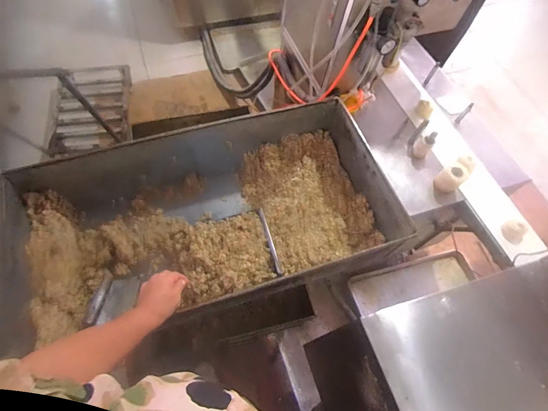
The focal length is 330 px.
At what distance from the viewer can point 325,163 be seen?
1020mm

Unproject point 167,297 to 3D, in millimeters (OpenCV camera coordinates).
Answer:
(-200, 172, 606)

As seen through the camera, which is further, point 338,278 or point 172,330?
point 338,278

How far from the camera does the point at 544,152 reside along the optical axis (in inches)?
88.68

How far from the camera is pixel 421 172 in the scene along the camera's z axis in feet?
3.824

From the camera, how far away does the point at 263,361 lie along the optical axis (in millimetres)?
1387

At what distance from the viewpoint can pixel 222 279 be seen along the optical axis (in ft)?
2.556

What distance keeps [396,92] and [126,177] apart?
1038mm

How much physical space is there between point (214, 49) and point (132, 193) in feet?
6.728

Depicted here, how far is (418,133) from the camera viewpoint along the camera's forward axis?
3.828 feet

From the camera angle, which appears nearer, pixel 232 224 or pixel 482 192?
pixel 232 224

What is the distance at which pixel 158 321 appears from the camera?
0.572m

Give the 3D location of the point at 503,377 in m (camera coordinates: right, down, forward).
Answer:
(0.420, 0.318, 0.652)

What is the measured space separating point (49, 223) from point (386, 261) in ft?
4.764

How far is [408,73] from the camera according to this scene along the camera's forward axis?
1.356 metres

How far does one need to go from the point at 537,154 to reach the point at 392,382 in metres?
2.318

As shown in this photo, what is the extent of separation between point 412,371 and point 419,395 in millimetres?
37

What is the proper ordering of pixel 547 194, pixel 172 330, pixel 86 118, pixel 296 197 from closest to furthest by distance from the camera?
pixel 172 330 < pixel 296 197 < pixel 86 118 < pixel 547 194

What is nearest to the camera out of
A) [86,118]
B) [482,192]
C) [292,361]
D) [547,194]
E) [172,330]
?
[172,330]

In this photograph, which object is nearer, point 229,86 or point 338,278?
point 338,278

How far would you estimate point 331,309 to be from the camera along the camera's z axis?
5.231 ft

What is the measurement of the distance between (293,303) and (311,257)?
0.207 meters

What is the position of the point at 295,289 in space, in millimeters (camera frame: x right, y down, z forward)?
(62, 255, 1014)
